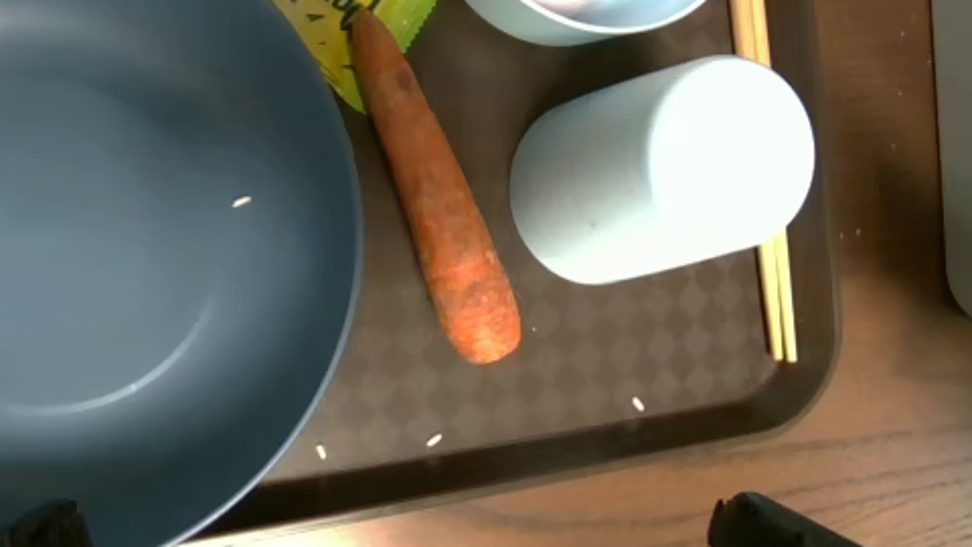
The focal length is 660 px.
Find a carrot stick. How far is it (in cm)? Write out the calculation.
Pixel: (462, 268)
Edges: (366, 12), (496, 359)
Apparent span = sqrt((496 - 366)^2 + (359 - 12)^2) = 371 px
Physical span ≈ 13.3 cm
Depth = focal length * physical span / apparent span = 660 * 13.3 / 371 = 23.7 cm
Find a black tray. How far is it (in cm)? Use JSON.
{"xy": [642, 375], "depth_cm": 27.6}
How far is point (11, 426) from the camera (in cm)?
22.1
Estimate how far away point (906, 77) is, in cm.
30.8
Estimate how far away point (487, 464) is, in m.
0.259
